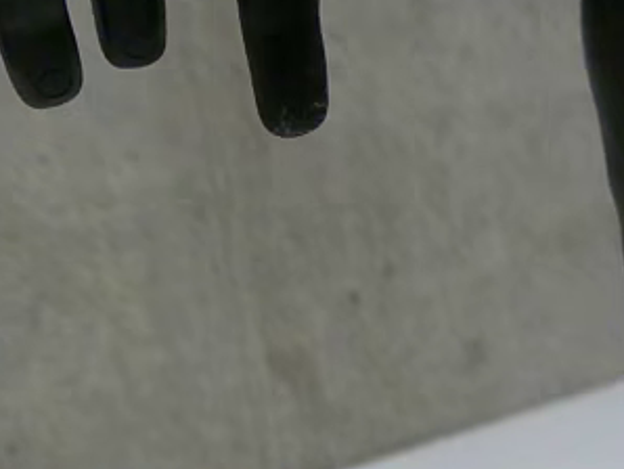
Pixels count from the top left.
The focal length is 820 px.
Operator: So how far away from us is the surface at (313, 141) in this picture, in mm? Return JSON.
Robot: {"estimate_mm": 711}
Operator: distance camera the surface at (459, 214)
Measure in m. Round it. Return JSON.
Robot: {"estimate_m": 0.77}
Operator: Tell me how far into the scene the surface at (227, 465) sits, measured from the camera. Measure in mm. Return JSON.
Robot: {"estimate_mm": 690}
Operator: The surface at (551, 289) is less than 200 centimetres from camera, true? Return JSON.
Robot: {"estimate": true}
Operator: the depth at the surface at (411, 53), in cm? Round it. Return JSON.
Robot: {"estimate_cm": 74}
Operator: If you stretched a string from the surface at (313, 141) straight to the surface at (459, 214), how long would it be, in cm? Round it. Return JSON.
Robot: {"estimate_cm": 16}
